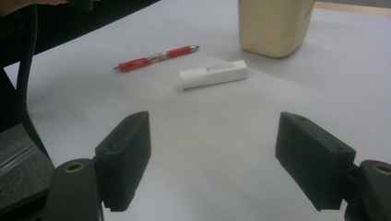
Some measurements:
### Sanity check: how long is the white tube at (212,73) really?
87 millimetres

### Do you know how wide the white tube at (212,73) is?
23 millimetres

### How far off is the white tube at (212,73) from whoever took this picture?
258 millimetres

